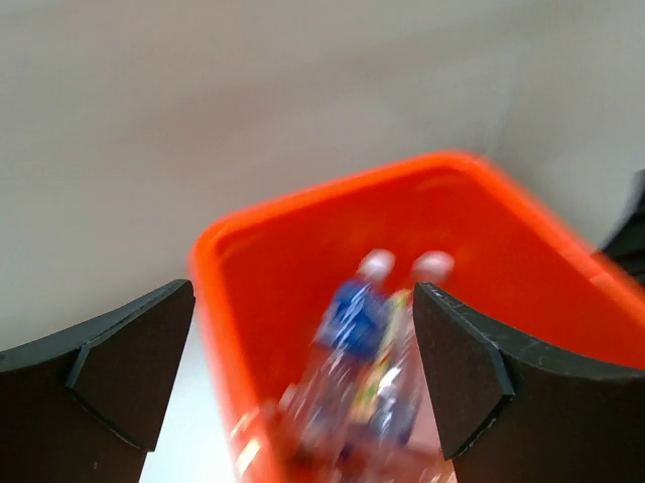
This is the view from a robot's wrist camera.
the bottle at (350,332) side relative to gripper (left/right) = right
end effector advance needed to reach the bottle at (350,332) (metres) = 0.095
